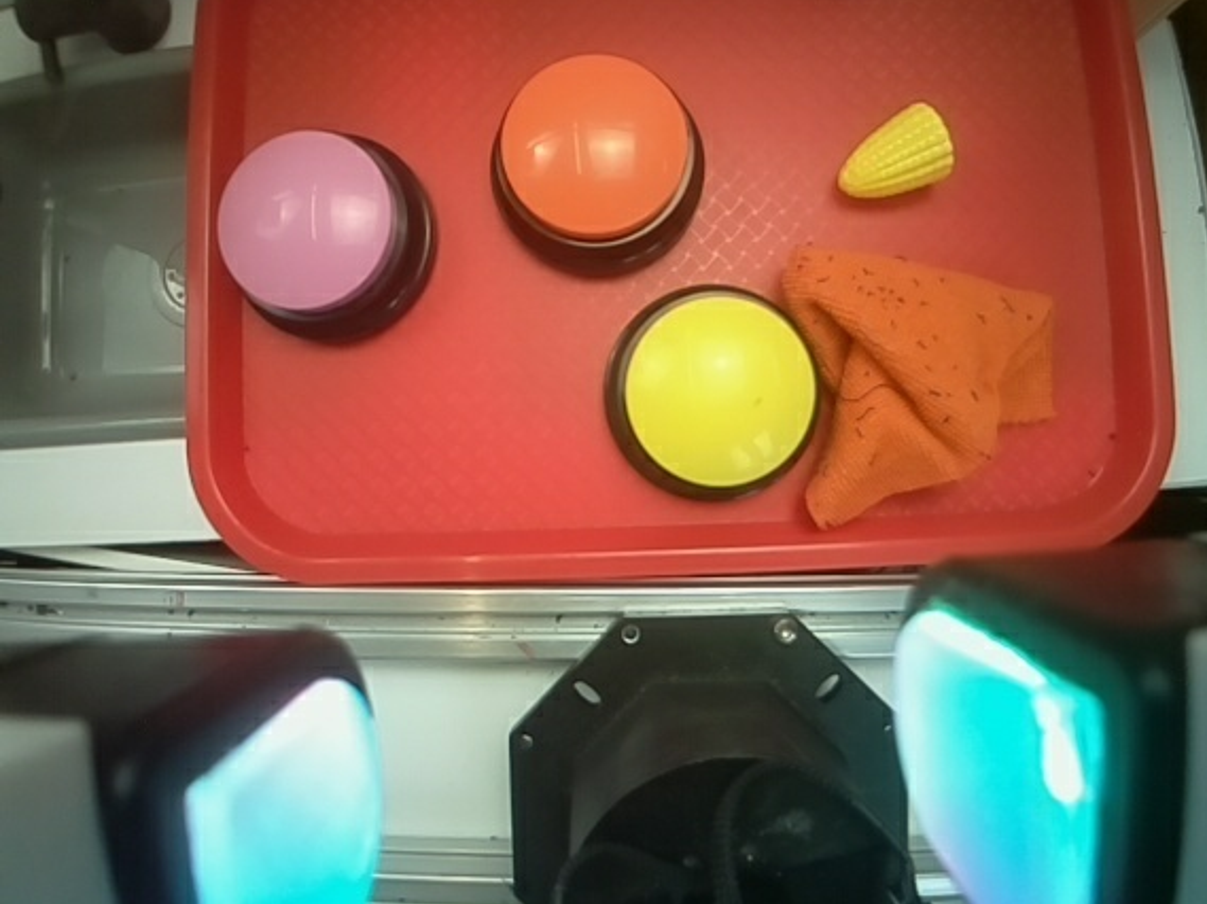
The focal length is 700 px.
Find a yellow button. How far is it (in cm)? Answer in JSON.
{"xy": [720, 391], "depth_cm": 25.9}
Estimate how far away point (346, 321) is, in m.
0.277
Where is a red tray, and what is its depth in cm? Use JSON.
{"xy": [491, 499], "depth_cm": 28.8}
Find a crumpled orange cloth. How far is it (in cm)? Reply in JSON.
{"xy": [923, 376], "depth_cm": 25.4}
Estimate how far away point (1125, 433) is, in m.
0.293
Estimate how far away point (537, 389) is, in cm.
29.1
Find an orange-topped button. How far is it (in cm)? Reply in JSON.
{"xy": [599, 145], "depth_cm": 25.9}
